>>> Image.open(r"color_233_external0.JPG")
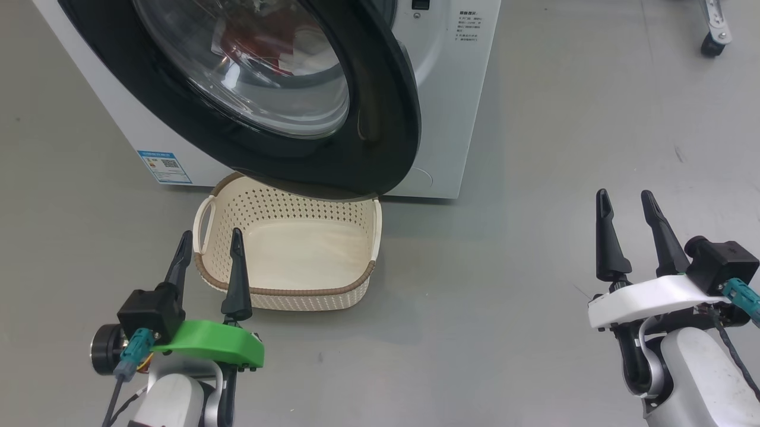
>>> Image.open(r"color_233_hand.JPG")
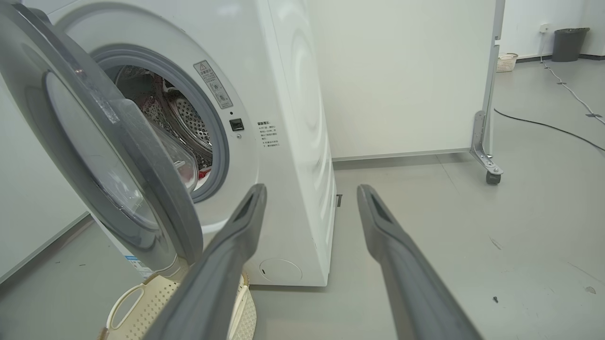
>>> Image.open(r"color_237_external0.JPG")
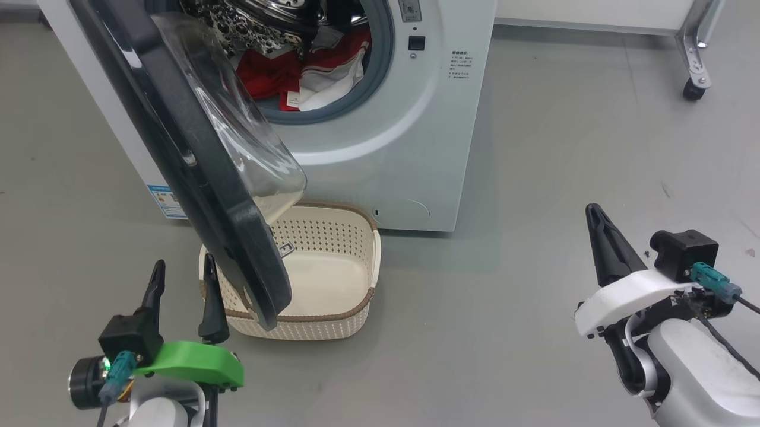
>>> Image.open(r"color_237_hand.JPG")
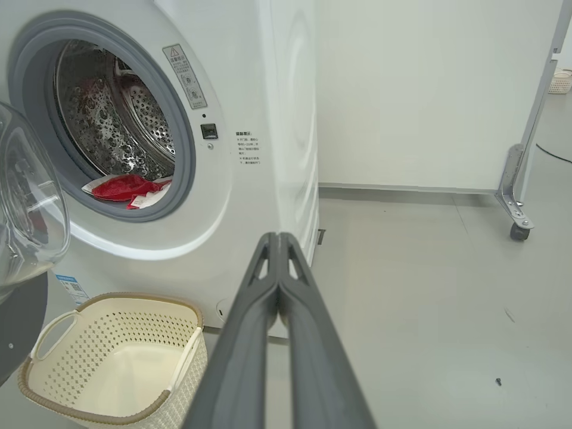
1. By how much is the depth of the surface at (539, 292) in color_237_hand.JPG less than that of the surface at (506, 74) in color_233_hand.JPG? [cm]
130.6cm
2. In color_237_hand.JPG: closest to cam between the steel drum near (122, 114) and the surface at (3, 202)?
the surface at (3, 202)
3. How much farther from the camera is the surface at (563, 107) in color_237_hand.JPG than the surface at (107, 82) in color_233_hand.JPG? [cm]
171.2cm
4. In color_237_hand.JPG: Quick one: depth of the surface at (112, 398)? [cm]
roughly 53.3cm
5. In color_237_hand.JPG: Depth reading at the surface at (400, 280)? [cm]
roughly 78.1cm
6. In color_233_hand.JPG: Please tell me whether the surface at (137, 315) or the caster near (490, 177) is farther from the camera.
the caster near (490, 177)
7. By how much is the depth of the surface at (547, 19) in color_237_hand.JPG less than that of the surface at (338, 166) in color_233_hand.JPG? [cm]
44.3cm
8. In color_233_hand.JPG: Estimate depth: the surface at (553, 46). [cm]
roughly 209.0cm
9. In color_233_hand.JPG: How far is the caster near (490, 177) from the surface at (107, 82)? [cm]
roughly 107.2cm
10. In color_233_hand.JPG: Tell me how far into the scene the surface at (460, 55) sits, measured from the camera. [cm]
roughly 77.7cm
